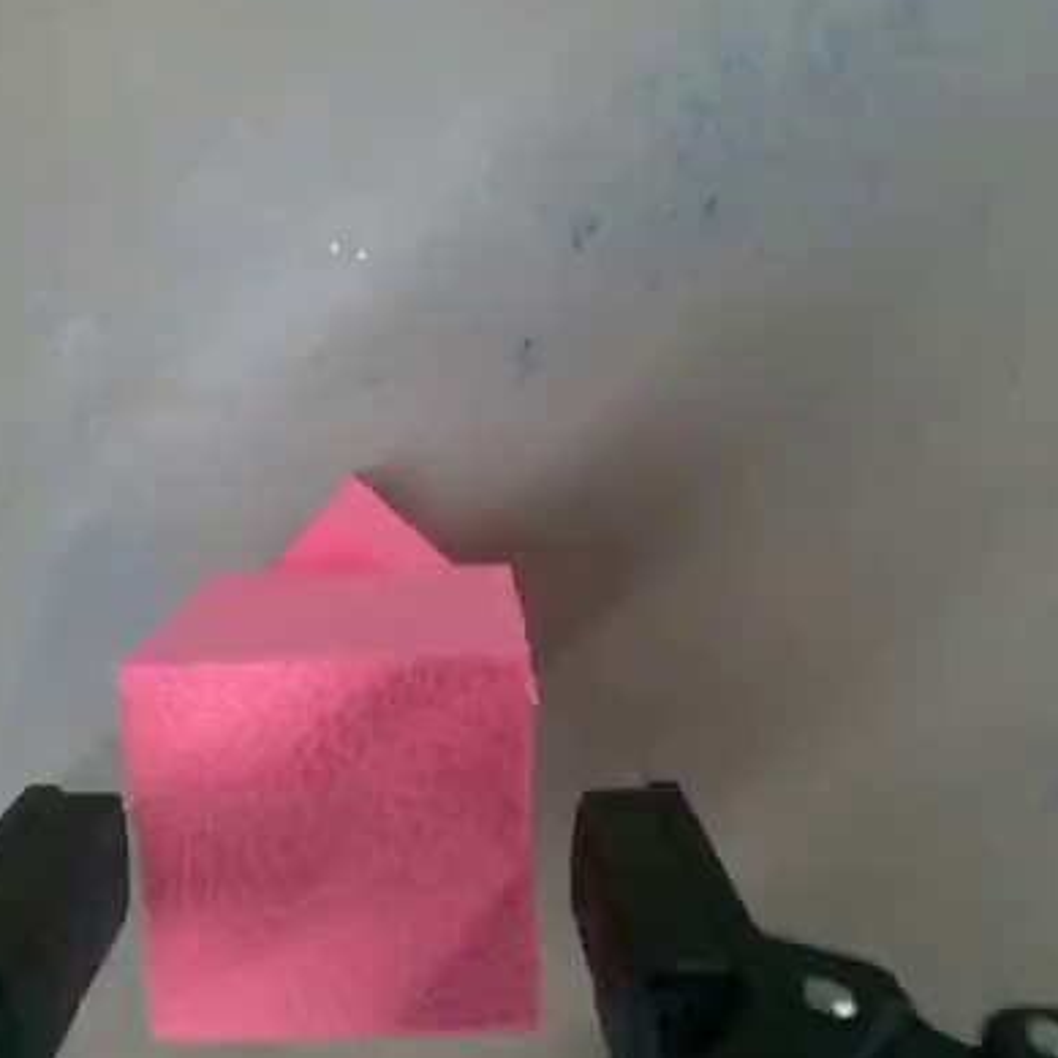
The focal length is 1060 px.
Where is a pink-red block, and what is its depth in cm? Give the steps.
Location: (327, 711)
Edge pixels: (129, 770), (531, 751)
Apparent size = √((531 − 129)² + (770 − 751)²) = 402 px
True size ≈ 5.9 cm
Depth = focal length × true size / apparent size = 1060 × 5.9 / 402 = 15.6 cm
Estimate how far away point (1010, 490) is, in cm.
26.5
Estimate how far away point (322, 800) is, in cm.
15.2
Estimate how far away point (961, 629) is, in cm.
27.0
